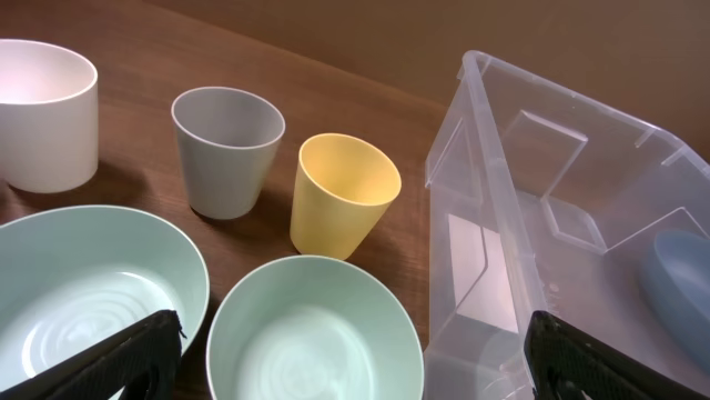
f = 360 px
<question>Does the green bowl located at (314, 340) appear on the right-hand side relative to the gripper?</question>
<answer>No</answer>
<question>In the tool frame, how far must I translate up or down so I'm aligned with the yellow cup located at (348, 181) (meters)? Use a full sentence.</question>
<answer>The up/down offset of the yellow cup located at (348, 181) from the tool axis, in the end effector's frame, is 0.046m down.</answer>
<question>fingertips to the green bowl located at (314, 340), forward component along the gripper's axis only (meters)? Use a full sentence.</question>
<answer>The approach depth from the fingertips to the green bowl located at (314, 340) is about 0.105m.</answer>
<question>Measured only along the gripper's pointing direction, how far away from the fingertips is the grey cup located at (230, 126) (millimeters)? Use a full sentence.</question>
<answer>Along the gripper's pointing direction, the grey cup located at (230, 126) lies ahead of the fingertips by 219mm.</answer>
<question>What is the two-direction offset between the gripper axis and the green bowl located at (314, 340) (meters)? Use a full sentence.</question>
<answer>The alignment correction needed for the green bowl located at (314, 340) in the gripper frame is 0.027m left and 0.119m down.</answer>
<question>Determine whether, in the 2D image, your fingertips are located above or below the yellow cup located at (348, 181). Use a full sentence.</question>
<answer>The fingertips appear below the yellow cup located at (348, 181) in the 2D image.</answer>
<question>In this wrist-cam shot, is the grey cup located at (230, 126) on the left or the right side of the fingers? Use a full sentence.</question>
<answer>Measured against the claw, the grey cup located at (230, 126) lies left.</answer>
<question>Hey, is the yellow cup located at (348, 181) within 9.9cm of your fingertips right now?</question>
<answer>No</answer>
